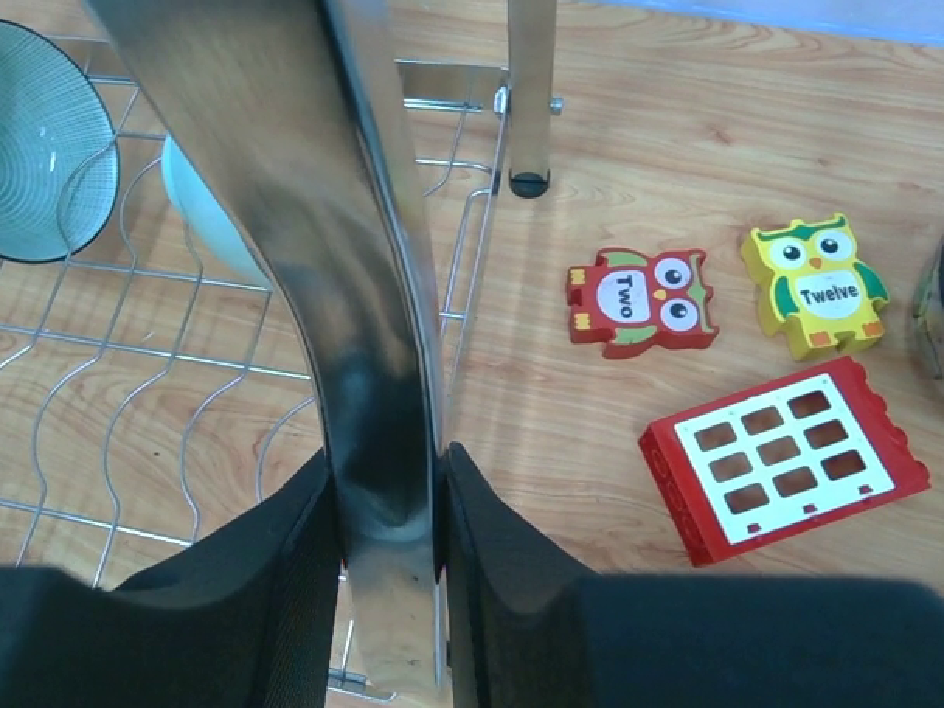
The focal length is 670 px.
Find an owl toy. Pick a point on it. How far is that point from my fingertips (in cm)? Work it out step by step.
Where the fingertips would meet: at (395, 456), depth ≈ 14.9 cm
Owl toy: at (823, 298), depth ≈ 32.0 cm
Forward = object depth - fingertip depth = 32.0 - 14.9 = 17.1 cm
Right of the fingertips ≈ 20.0 cm
Down from the fingertips ≈ -5.3 cm
Distance = sqrt(forward^2 + right^2 + down^2) = sqrt(17.1^2 + 20.0^2 + (-5.3)^2) = 26.8 cm
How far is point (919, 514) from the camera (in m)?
0.298
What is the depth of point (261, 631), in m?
0.075
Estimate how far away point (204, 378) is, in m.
0.364
